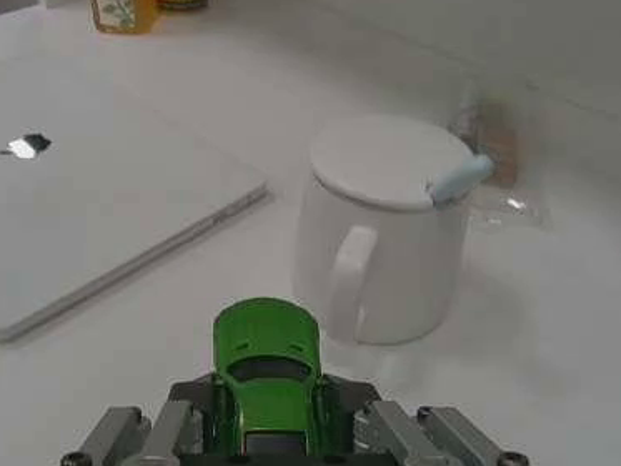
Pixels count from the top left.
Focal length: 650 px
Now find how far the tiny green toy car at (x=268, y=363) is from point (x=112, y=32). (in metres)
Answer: Approximately 0.553 m
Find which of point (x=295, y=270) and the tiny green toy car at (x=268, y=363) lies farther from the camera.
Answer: Point (x=295, y=270)
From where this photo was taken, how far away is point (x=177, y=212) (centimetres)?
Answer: Approximately 42.0 cm
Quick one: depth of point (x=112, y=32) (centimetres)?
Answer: Approximately 65.6 cm
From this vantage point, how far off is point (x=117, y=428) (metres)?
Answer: Approximately 0.143 m
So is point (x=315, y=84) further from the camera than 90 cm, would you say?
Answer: No
